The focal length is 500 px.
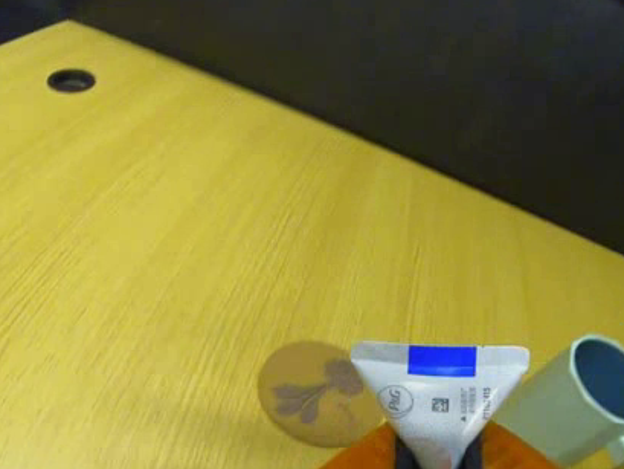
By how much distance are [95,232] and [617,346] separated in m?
0.36

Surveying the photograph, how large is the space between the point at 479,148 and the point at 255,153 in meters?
0.26

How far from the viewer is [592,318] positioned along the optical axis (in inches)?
17.15

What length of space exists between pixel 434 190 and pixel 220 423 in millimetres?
375

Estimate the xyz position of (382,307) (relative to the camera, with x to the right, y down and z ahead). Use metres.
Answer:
(0.053, 0.064, 0.372)

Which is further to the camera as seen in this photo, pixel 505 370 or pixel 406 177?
pixel 406 177

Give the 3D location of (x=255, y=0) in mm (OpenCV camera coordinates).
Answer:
(-76, -276, 467)

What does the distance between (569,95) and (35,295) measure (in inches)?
20.97

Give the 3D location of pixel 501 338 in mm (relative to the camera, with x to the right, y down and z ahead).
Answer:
(155, 101, 378)

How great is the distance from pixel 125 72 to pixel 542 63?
1.498 feet

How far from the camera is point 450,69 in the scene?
47.2 cm

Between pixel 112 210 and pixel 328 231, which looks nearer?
pixel 112 210

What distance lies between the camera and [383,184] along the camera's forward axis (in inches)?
19.95

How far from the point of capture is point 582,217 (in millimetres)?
553

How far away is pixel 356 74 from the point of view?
50.3cm

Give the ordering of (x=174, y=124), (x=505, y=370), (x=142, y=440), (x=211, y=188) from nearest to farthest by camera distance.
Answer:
(x=505, y=370)
(x=142, y=440)
(x=211, y=188)
(x=174, y=124)

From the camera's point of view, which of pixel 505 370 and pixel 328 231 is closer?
pixel 505 370

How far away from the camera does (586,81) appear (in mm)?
437

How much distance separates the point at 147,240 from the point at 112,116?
0.18m

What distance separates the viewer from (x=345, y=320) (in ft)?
1.15

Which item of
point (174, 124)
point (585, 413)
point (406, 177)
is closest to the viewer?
point (585, 413)

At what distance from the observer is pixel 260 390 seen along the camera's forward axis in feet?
0.94

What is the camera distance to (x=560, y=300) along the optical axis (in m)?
0.45
